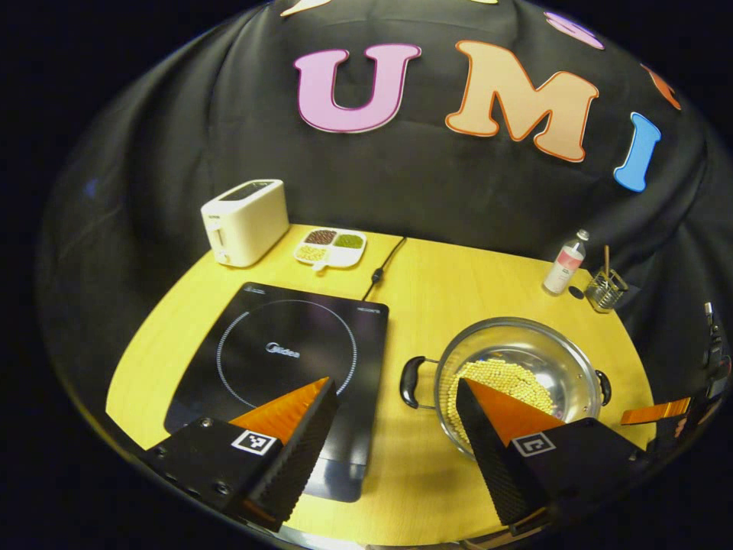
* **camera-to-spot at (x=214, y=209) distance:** 41.3 cm
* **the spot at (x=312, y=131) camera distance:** 46.4 cm
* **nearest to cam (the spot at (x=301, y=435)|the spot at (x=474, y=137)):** the spot at (x=301, y=435)
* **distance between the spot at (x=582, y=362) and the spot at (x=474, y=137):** 52.2 cm
